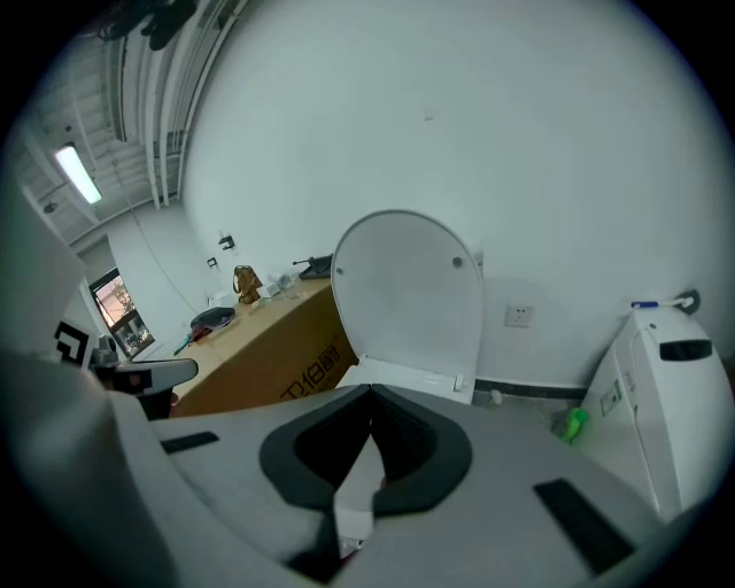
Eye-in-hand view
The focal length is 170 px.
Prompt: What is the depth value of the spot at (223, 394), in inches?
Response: 12.0 in

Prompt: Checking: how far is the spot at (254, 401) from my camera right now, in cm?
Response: 36.9 cm

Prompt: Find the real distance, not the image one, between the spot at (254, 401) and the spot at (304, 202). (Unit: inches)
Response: 28.8 in

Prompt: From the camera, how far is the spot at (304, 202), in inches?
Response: 25.6 in

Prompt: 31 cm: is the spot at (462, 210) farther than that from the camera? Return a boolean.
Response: true

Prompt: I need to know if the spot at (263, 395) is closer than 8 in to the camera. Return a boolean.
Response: false

